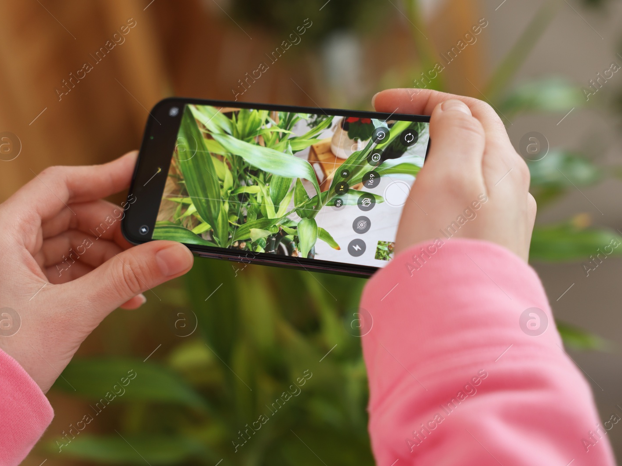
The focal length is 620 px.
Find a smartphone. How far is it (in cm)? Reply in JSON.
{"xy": [275, 182], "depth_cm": 28.3}
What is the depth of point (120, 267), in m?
0.26
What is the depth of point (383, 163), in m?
0.28
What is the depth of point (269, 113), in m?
0.29
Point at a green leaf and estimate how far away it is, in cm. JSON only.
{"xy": [136, 388], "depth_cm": 37.4}
